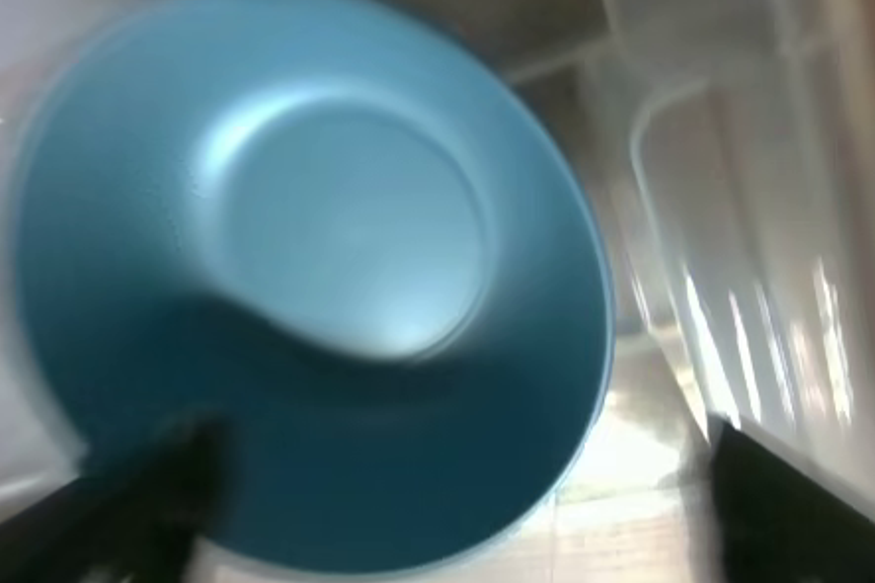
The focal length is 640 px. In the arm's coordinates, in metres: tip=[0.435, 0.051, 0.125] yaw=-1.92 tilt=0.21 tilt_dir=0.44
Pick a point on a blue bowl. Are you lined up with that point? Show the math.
Blue bowl: pixel (307, 249)
Going straight down, the gripper lands at: (507, 247)
Error right in the picture ≈ -0.067 m
Error up in the picture ≈ -0.007 m
Picture right, in the arm's axes = (cos(yaw), sin(yaw)) = (cos(-1.92), sin(-1.92)) = (-0.342, -0.940)
Picture up, in the arm's axes = (-sin(yaw), cos(yaw)) = (0.940, -0.342)
Move = error right * picture right + error up * picture up = -0.067 * (-0.342, -0.940) + (-0.007) * (0.940, -0.342) = (0.016, 0.065) m
New position = tip + move = (0.435, 0.051) + (0.016, 0.065) = (0.451, 0.116) m
Distance to move = sqrt(0.016^2 + 0.065^2) = 0.067 m
Lined up (within 0.02 m)? 0.067 >= 0.02, so no
